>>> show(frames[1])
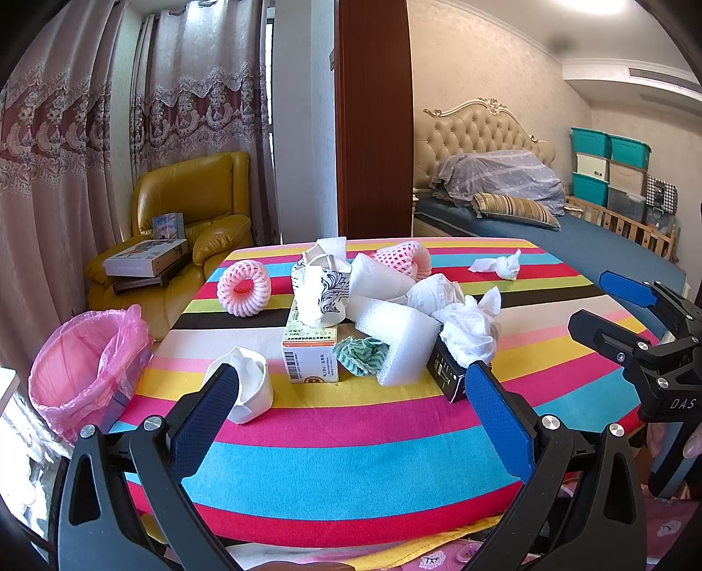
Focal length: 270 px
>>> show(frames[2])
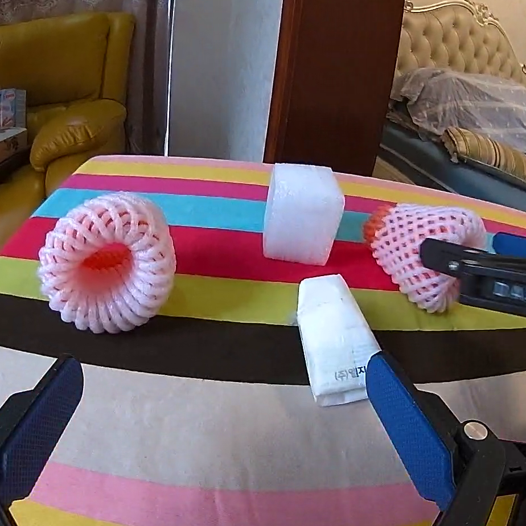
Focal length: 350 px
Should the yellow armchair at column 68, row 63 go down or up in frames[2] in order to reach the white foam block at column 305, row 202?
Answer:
down
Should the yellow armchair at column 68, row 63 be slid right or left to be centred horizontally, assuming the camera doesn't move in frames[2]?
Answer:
right
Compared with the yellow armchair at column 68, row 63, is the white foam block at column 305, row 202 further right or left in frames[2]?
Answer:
right
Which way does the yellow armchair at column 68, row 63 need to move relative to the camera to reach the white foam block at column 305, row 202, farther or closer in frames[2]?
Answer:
closer
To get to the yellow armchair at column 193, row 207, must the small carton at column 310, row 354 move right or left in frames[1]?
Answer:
left
